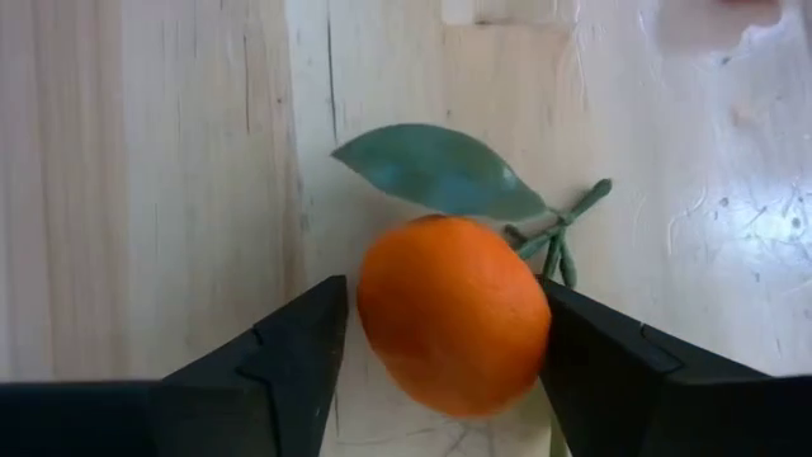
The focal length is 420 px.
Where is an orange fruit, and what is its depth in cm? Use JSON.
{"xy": [452, 300], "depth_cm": 7.7}
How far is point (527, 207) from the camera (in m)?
0.10
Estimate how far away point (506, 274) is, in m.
0.08
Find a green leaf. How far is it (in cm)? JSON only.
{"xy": [424, 163], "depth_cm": 9.4}
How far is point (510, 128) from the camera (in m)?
0.12
